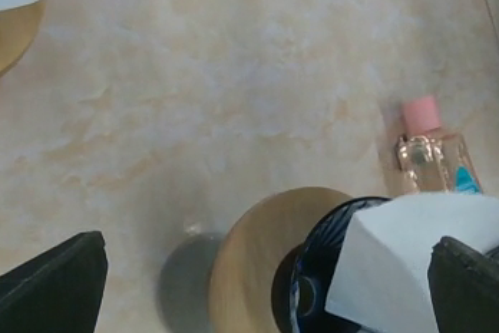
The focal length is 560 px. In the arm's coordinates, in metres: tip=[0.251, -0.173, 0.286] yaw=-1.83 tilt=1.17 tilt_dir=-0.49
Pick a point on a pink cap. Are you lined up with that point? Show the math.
Pink cap: pixel (419, 114)
Going straight down, the gripper lands at: (84, 290)
Error right in the image ≈ 0.274 m
Error up in the image ≈ 0.157 m
Image right, in the arm's axes = (cos(yaw), sin(yaw)) = (cos(-1.83), sin(-1.83)) = (-0.256, -0.967)
Image up, in the arm's axes = (-sin(yaw), cos(yaw)) = (0.967, -0.256)
Move = error right × image right + error up × image up = 0.274 × (-0.256, -0.967) + 0.157 × (0.967, -0.256) = (0.082, -0.305) m
Goal = tip + move = (0.251, -0.173) + (0.082, -0.305) = (0.333, -0.478) m
Distance to move = √(0.082² + (-0.305)²) = 0.316 m
Lined up (within 0.02 m)? 0.316 ≥ 0.02, so no
